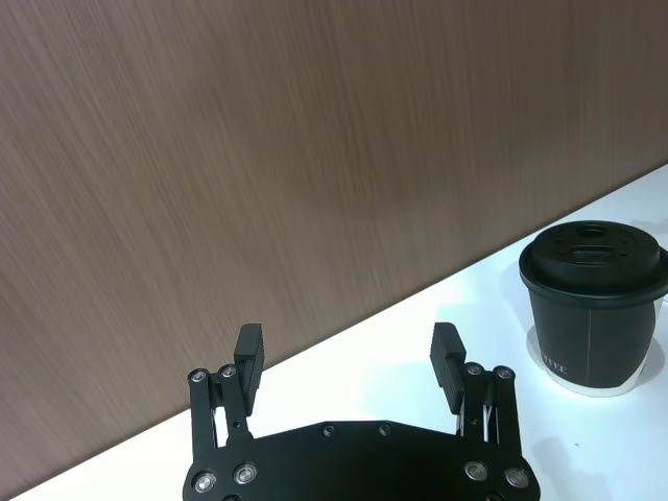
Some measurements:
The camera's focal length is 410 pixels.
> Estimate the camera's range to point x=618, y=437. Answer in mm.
258
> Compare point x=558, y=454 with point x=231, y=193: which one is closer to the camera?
point x=558, y=454
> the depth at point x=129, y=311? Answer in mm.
344
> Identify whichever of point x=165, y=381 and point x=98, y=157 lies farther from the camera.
point x=165, y=381
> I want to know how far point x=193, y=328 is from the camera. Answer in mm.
373
